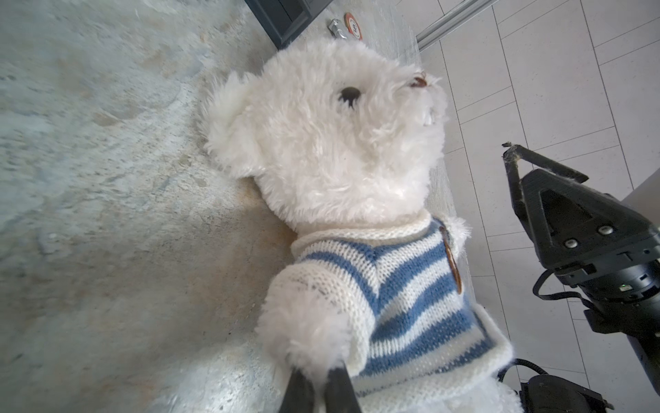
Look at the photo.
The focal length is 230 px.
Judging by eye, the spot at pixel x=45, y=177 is 89 mm from the camera.
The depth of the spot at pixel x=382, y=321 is 107 mm.
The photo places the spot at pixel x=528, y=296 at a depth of 583 mm.
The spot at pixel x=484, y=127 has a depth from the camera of 612 mm.
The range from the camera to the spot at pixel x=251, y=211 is 153 mm.
